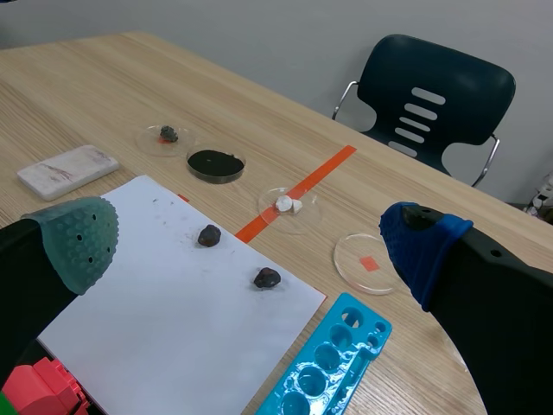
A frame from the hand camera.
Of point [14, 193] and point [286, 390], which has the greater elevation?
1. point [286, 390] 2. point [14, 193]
1
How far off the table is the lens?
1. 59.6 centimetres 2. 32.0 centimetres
2
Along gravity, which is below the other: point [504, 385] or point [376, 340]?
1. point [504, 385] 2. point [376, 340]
2
